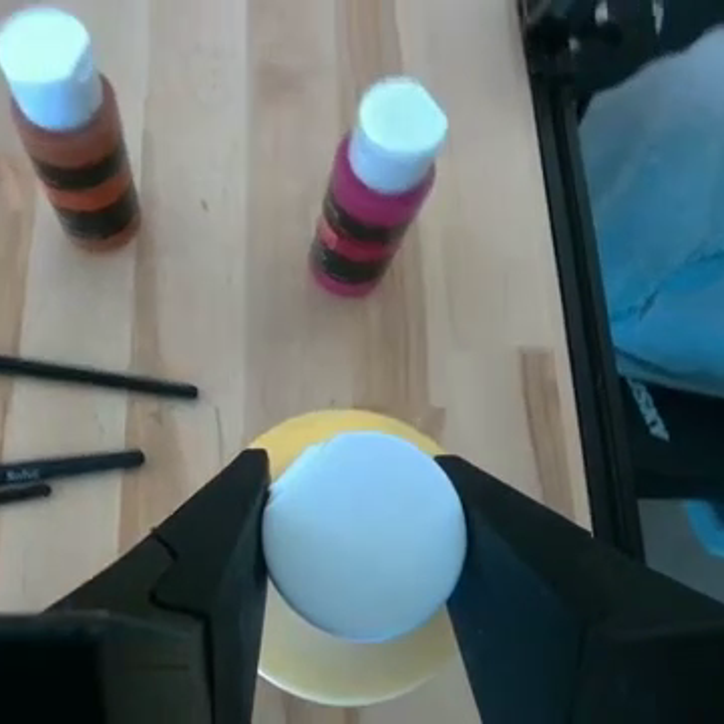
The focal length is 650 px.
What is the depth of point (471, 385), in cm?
27.5
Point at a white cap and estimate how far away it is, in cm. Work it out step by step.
Location: (41, 37)
Endpoints: (9, 82), (91, 55)
Size in the image = √((91 − 9)² + (82 − 55)²) = 86 px
Actual size ≈ 2.4 cm
Depth = focal length × actual size ÷ size in the image = 650 × 2.4 ÷ 86 = 18.1 cm
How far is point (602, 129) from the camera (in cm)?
39.0
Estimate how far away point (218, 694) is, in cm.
6.8
